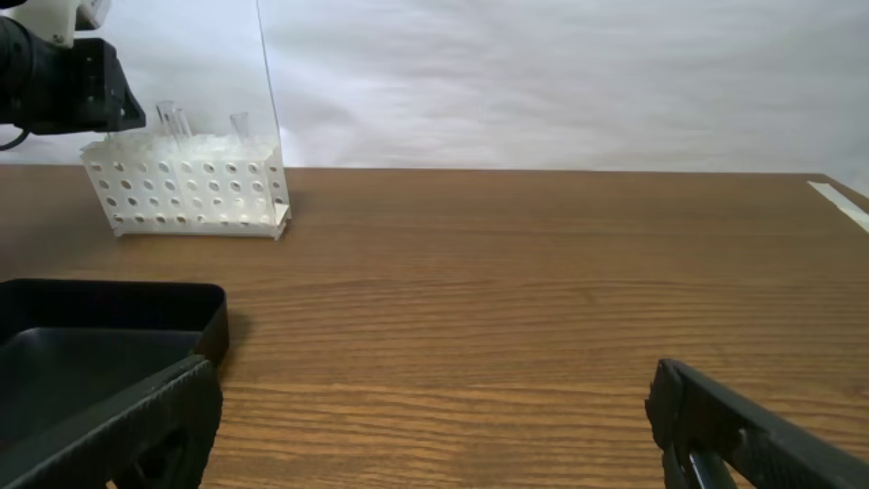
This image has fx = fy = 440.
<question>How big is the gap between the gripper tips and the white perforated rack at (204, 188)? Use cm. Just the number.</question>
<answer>42.1</answer>
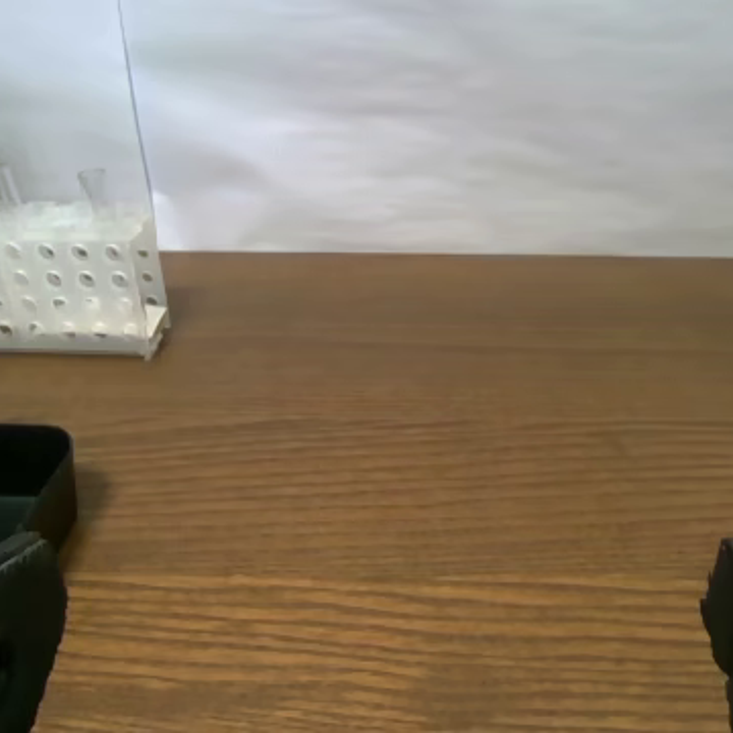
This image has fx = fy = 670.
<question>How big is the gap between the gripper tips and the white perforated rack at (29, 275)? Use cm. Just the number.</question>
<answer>42.5</answer>
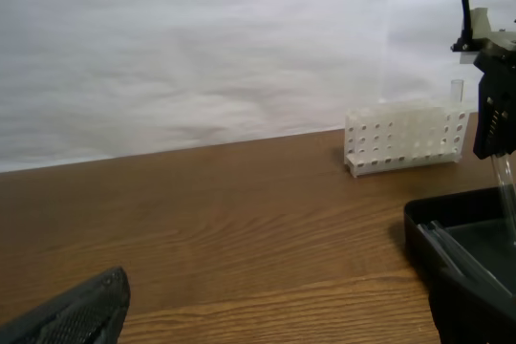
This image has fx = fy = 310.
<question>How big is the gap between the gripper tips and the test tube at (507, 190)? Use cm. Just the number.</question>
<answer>33.5</answer>
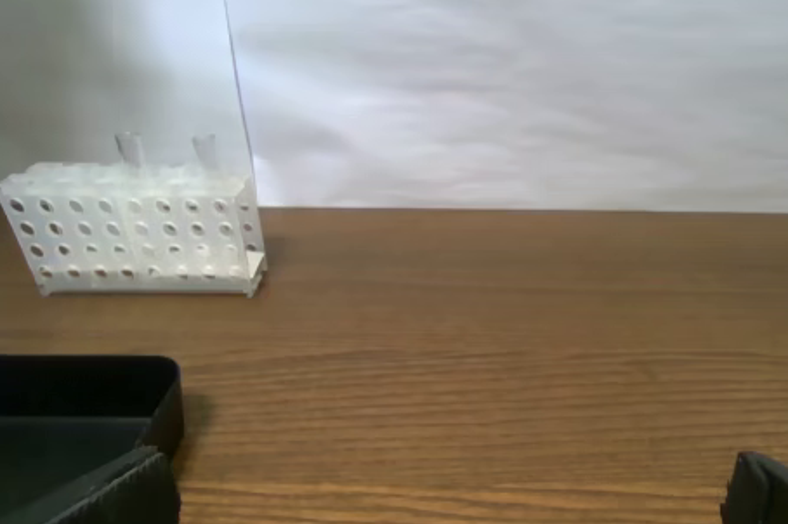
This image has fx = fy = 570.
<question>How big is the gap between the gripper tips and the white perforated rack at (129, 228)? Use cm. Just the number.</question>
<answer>43.3</answer>
